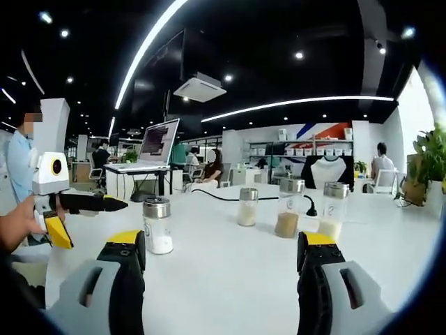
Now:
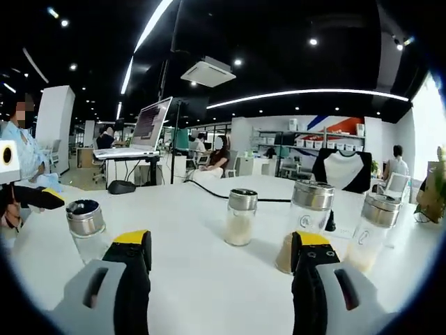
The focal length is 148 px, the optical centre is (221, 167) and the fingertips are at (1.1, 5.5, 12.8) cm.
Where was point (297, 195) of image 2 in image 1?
[282, 186]
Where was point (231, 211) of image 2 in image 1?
[241, 202]
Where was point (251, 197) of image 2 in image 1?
[255, 192]
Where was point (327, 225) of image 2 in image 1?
[310, 211]
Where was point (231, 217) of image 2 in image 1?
[241, 207]
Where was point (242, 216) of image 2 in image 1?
[249, 206]
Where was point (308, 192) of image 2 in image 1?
[290, 183]
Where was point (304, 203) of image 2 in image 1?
[287, 190]
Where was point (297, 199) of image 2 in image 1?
[283, 188]
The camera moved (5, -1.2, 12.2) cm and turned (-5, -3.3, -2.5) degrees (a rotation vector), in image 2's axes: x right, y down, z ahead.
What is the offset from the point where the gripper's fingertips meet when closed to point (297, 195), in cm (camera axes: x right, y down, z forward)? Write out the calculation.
Match in image 1: (282, 186)
Lens distortion: noticeable, but triangulation still works here
Without the rotation = (282, 186) rotated by (5, 3.3, 2.5) degrees = (291, 176)
Disparity in y = 176 - 195 = -19 px
Pixels from centre = 176 - 167 = 9 px
Depth = (focal length * move down - pixels from centre * move ahead) / disparity = (148 * (-1.2) - 9 * 12.2) / (-19) = (-177.6 - 109.8) / (-19) = -287.4 / (-19) = 15.1 cm
Right of the camera ≈ 8.6 cm
Down from the camera ≈ 3.3 cm
Offset = (right, down, depth) - fingertips = (8.6, 3.3, 15.1) - (1.1, 5.5, 12.8) = (7.5, -2.2, 2.3) cm
Between the fingers? no
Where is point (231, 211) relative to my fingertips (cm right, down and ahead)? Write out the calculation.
Match in image 1: (241, 202)
Lens distortion: small
Without the rotation = (241, 202) rotated by (5, 3.3, 2.5) degrees = (248, 190)
Disparity in y = 190 - 211 = -21 px
Pixels from centre = 190 - 167 = 23 px
Depth = (focal length * move down - pixels from centre * move ahead) / disparity = (148 * (-1.2) - 23 * 12.2) / (-21) = (-177.6 - 280.6) / (-21) = -458.2 / (-21) = 21.8 cm
Right of the camera ≈ 1.4 cm
Down from the camera ≈ 6.8 cm
Offset = (right, down, depth) - fingertips = (1.4, 6.8, 21.8) - (1.1, 5.5, 12.8) = (0.3, 1.3, 9.0) cm
Between the fingers? no
